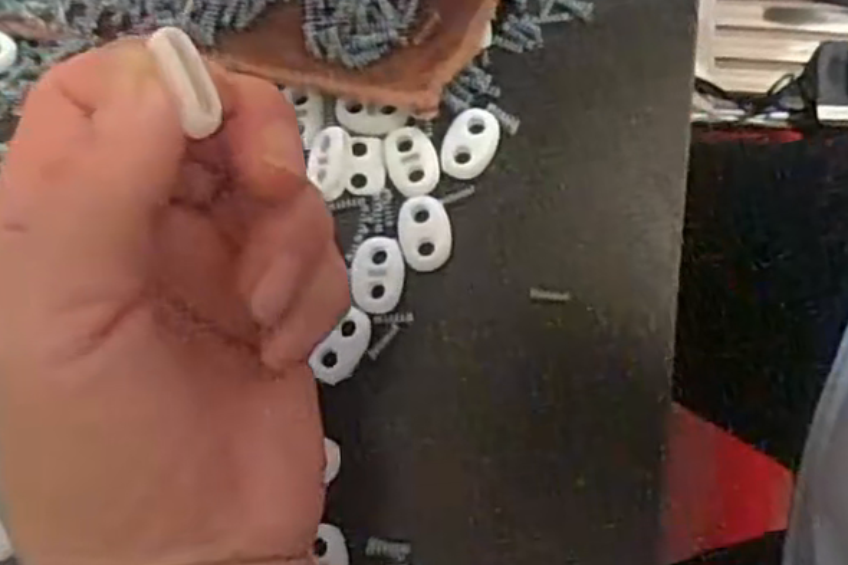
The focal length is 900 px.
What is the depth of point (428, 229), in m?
0.262
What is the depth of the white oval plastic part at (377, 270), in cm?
26.1
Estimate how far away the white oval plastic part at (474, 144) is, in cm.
27.0
